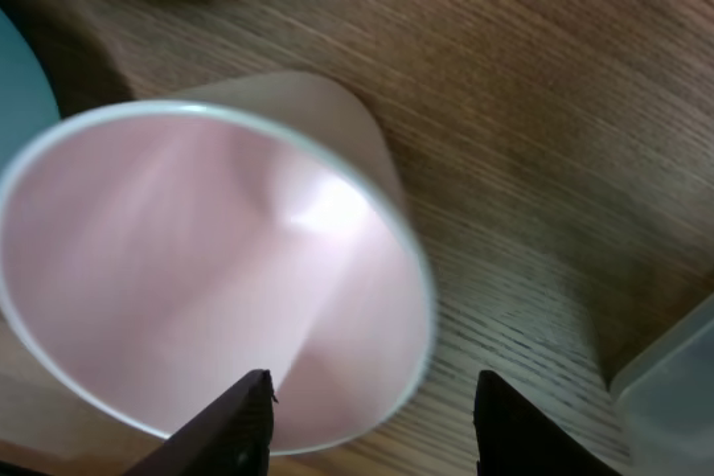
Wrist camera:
**Question:** Quick one: fingertip distance to the light blue bowl at 7,106? Round it. Write numbers in words.
**Answer:** twelve centimetres

**Question:** Quick one: fingertip distance to the pink cup? Round it. Write numbers in words.
**Answer:** seven centimetres

